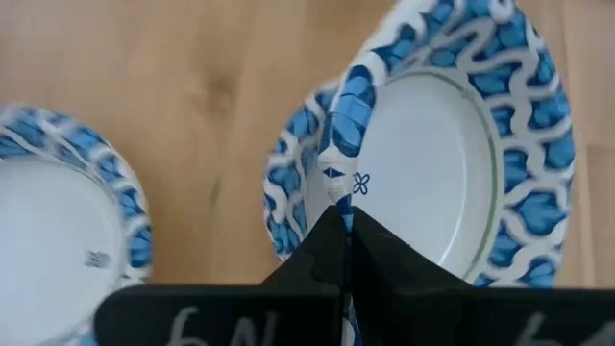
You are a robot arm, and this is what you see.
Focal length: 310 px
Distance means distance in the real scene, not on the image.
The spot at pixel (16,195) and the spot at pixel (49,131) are 6.5 centimetres apart.
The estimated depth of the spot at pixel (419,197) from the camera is 16.3 centimetres.
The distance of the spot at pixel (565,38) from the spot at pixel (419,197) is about 32.1 centimetres.
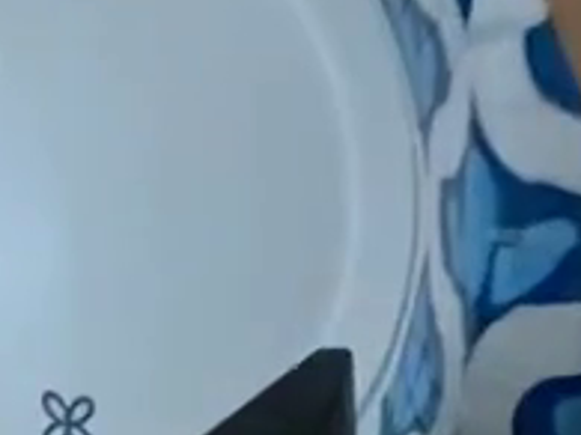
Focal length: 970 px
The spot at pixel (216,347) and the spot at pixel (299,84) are 4.3 centimetres apart.
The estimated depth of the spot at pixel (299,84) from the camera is 14.5 centimetres.
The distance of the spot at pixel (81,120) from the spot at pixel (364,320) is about 5.7 centimetres.
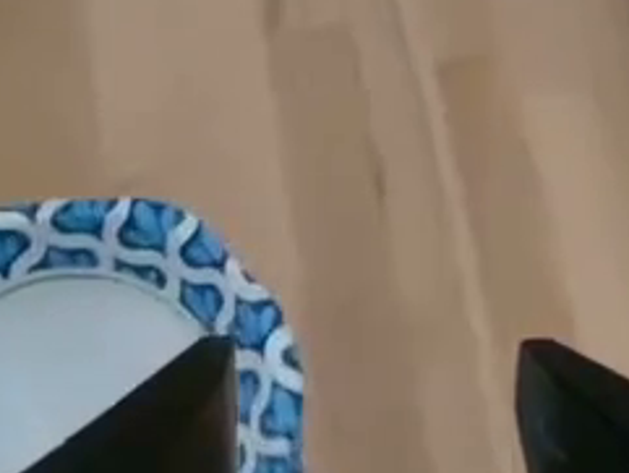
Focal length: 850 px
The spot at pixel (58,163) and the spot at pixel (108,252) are 10.5 centimetres apart.
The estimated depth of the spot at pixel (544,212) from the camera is 47.5 centimetres.
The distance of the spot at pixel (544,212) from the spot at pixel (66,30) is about 28.1 centimetres.
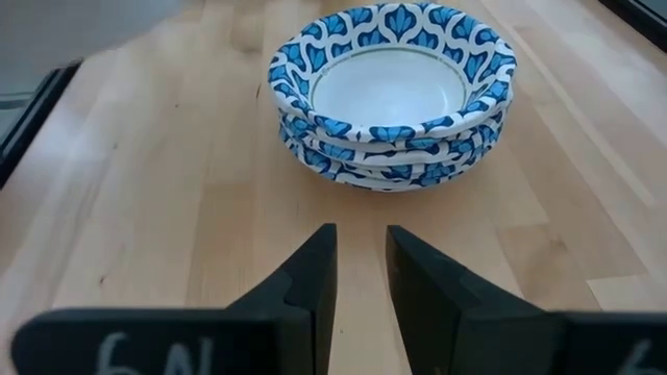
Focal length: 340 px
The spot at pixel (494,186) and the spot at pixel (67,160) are 40.7 centimetres apart.
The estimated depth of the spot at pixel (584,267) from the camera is 24.4 centimetres.
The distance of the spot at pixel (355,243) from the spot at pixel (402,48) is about 19.1 centimetres.
